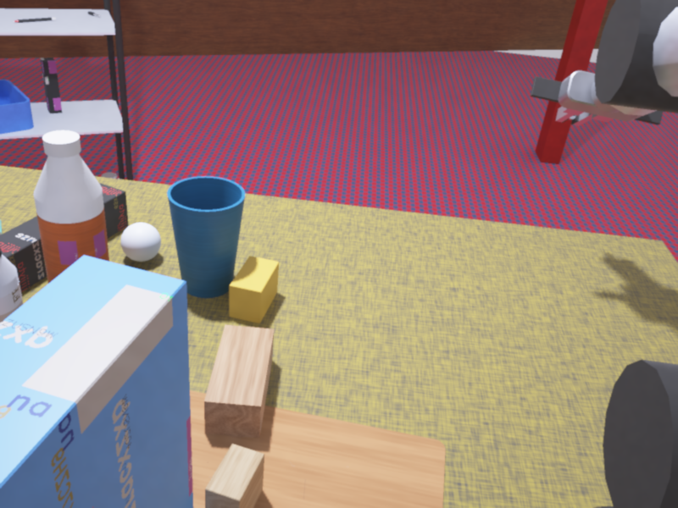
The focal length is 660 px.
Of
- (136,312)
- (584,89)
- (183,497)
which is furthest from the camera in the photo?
(584,89)

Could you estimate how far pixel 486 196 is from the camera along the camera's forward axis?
2707 mm

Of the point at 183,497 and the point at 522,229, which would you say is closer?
the point at 183,497

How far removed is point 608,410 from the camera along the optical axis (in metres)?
0.406

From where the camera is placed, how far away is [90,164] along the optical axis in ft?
8.549

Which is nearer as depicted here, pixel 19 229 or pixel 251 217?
pixel 19 229

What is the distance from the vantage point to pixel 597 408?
608 millimetres

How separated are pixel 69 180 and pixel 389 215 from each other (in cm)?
43.2

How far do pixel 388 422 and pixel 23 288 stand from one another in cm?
39.3

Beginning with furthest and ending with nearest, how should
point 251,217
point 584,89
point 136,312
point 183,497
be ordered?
point 251,217 → point 584,89 → point 183,497 → point 136,312

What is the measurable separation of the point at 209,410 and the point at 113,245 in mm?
316

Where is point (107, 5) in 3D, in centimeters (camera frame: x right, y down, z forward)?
(-76.4, -82.0, 217.7)

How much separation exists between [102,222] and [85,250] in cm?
3.1

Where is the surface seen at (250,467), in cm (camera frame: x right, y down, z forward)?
(-6.2, 15.0, 46.3)

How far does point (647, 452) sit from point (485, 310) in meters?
0.377

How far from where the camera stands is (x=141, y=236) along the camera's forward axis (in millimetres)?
712

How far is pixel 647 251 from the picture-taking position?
871 mm

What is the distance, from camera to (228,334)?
58.8 cm

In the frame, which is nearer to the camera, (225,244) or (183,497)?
(183,497)

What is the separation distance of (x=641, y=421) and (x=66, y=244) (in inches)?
19.32

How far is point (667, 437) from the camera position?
1.077 feet

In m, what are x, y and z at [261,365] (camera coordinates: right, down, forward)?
(-0.066, 0.094, 0.558)

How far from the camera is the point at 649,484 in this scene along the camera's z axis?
0.340 meters
